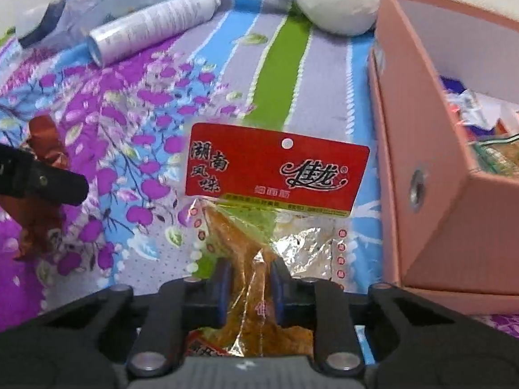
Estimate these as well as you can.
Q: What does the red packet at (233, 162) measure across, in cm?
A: 4.0 centimeters
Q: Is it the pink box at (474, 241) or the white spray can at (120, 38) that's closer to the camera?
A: the pink box
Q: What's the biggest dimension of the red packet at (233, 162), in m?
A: 0.092 meters
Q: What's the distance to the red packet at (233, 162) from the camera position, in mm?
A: 167 millimeters
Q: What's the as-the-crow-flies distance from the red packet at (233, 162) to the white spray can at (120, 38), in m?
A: 0.346 meters
